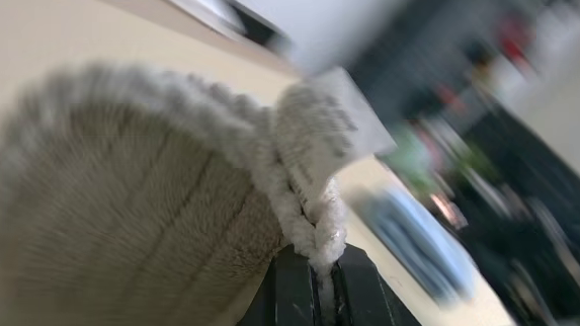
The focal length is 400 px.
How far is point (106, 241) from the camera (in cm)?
10.8
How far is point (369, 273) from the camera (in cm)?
7.5
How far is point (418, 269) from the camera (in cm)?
47.7
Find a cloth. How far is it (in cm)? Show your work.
Location: (400, 221)
Opposite edges: (379, 196), (470, 298)
Apparent size = sqrt((470 - 379)^2 + (298 - 196)^2) = 137 px
Real size: about 16.1 cm
Distance = focal length * real size / apparent size = 400 * 16.1 / 137 = 47.0 cm
